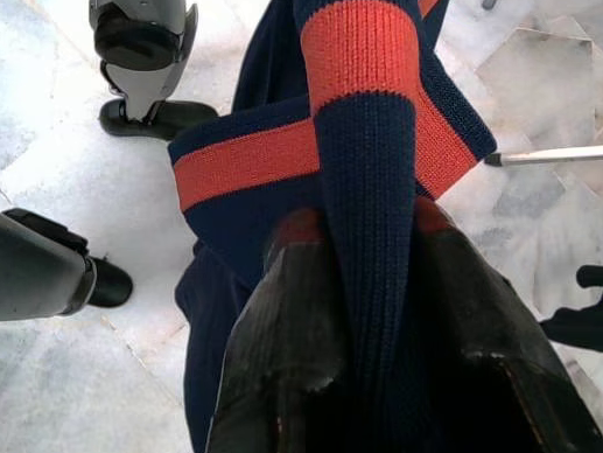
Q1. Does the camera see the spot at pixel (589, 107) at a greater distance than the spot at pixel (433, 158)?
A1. yes

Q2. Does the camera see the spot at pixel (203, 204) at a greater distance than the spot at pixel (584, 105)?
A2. no

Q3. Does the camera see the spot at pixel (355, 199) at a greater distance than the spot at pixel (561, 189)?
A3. no

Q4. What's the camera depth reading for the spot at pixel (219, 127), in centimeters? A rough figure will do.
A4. 12

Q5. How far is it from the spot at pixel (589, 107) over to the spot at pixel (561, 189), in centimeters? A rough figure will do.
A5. 20

